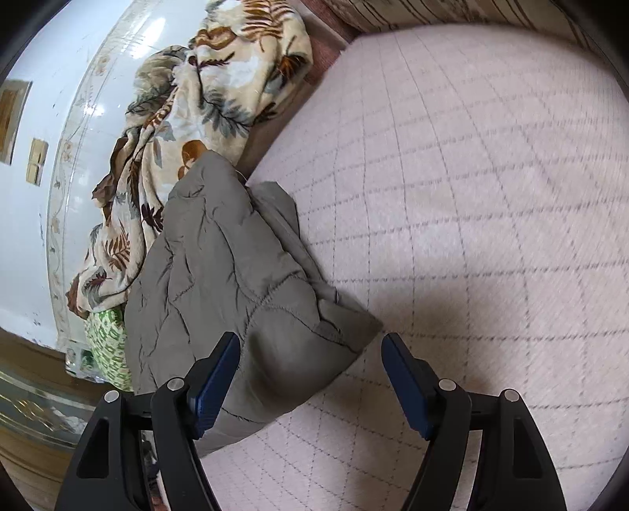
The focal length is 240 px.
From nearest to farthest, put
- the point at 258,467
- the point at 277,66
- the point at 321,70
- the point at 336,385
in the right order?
the point at 336,385 < the point at 258,467 < the point at 277,66 < the point at 321,70

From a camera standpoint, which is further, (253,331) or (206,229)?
(206,229)

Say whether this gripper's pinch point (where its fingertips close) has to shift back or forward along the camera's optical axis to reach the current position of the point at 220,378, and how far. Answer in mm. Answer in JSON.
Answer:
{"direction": "back", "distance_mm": 46}

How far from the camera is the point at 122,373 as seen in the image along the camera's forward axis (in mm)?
612

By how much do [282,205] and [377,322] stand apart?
149 millimetres

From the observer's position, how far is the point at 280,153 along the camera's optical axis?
342 millimetres

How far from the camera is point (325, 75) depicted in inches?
13.15

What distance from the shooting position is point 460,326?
0.364ft

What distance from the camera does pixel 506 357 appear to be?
86 mm

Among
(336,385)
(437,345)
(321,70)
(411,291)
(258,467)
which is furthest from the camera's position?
(321,70)

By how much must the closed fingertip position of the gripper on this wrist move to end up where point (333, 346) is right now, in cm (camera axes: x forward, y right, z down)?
(0.1, 1.1, 0.5)

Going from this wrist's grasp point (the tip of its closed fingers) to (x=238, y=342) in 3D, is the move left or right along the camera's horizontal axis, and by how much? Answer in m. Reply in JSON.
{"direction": "left", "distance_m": 0.036}

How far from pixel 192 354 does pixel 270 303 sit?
101 millimetres

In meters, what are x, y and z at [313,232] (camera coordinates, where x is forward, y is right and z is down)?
(0.225, 0.003, -0.037)

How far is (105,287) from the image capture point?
1.510ft

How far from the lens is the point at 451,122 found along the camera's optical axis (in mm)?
139

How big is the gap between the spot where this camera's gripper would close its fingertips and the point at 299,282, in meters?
0.034

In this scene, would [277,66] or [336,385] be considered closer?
[336,385]

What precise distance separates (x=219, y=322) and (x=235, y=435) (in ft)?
0.356

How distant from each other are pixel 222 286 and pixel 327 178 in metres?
0.149

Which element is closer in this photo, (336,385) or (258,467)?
(336,385)

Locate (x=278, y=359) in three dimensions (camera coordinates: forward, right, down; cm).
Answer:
(13.2, -1.9, 5.1)

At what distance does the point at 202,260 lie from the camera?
0.185 m

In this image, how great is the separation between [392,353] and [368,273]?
8.0cm

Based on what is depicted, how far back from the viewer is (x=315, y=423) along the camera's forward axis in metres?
0.167

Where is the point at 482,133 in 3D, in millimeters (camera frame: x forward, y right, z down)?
(118, 122, -98)

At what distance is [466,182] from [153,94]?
654 millimetres
